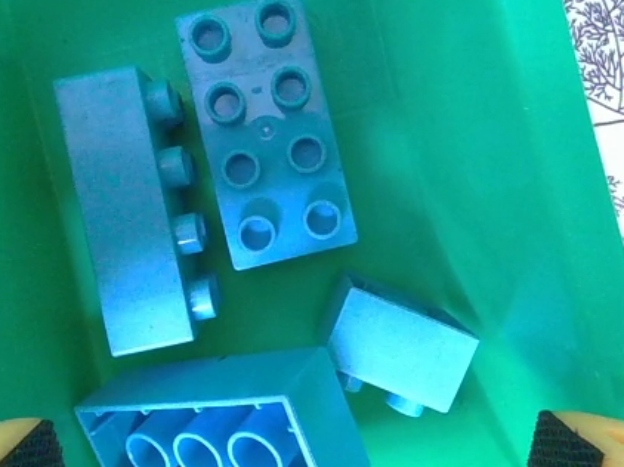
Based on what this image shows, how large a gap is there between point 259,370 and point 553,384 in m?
0.057

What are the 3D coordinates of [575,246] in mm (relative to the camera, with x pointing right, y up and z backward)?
(39, -2, -86)

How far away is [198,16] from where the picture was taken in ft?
0.439

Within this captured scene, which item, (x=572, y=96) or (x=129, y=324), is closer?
(x=572, y=96)

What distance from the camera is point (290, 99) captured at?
0.451 ft

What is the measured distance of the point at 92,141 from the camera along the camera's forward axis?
126 millimetres

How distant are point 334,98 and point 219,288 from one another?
0.061 m

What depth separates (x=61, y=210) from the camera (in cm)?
15.6

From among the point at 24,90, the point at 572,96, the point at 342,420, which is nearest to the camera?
the point at 572,96

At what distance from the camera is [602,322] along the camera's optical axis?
0.286 feet

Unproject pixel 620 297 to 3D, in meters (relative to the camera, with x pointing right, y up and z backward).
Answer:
(0.046, -0.009, -0.087)

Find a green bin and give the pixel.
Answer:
[478, 90]

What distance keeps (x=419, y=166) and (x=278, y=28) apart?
0.052 meters

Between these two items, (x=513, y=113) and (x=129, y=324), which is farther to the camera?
(x=129, y=324)

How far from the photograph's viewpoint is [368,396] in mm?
157

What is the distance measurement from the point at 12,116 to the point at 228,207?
62 mm

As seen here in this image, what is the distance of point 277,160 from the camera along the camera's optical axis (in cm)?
13.8

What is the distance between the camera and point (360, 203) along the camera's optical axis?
159 mm
